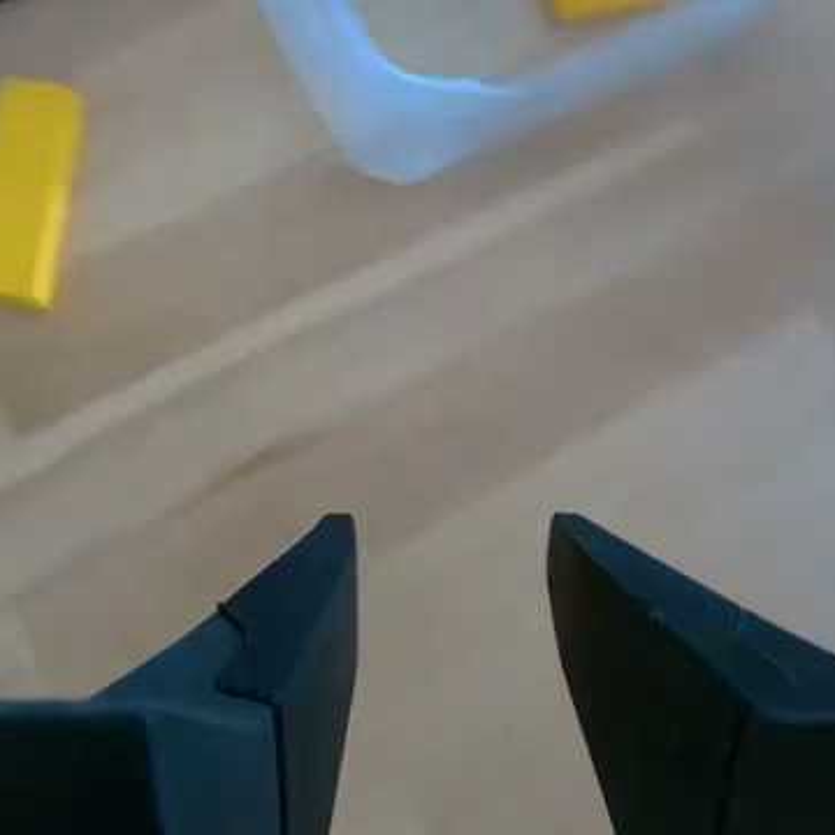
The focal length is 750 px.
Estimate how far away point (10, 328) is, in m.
0.252
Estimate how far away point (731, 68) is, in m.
0.311
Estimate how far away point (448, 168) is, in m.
0.284
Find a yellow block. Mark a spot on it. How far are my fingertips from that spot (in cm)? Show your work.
Where the fingertips would meet: at (445, 556), depth ≈ 11.0 cm
Yellow block: at (10, 270), depth ≈ 24.1 cm
Forward = object depth − fingertip depth = 24.1 − 11.0 = 13.1 cm
Right of the fingertips ≈ -12.8 cm
Down from the fingertips ≈ -6.9 cm
Total distance = √(forward² + right² + down²) = √(13.1² + (-12.8)² + (-6.9)²) = 19.6 cm
